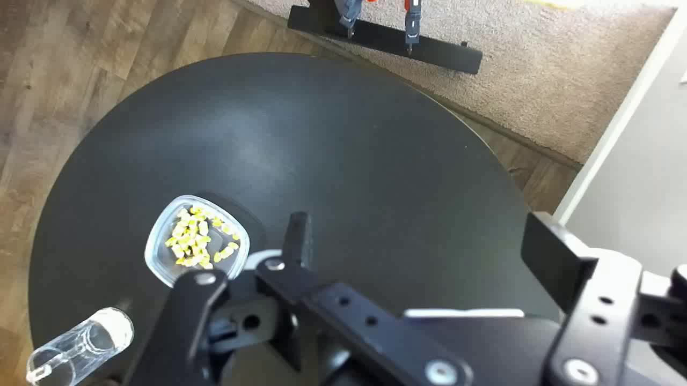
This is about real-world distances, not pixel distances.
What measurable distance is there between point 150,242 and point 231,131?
26.7 cm

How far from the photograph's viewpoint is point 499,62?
1.404 m

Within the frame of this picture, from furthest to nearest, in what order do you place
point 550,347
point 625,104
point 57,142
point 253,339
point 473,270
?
point 57,142, point 625,104, point 473,270, point 253,339, point 550,347

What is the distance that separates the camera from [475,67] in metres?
1.342

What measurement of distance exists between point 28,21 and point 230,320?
2110 mm

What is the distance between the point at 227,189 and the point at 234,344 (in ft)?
2.243

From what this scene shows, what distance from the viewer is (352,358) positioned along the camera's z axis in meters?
0.081

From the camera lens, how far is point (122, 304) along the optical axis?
81.5 centimetres

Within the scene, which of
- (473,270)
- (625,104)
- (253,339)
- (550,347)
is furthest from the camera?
(625,104)

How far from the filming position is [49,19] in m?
1.611

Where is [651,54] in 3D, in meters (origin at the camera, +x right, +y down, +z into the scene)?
(1.040, -0.473, 1.337)

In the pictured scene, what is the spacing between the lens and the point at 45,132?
1668 mm

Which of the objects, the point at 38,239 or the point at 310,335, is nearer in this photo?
the point at 310,335

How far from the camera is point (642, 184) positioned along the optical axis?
106.4 centimetres

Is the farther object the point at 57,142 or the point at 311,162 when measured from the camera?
the point at 57,142

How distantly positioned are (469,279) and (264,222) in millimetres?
398

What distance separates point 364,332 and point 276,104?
700 millimetres

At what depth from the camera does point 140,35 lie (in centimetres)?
157.3

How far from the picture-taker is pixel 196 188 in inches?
30.45

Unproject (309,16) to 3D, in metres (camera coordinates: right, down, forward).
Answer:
(-0.124, -0.621, 1.376)

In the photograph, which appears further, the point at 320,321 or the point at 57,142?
the point at 57,142

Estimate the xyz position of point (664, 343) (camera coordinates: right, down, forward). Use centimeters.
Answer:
(9.3, 4.3, 11.4)
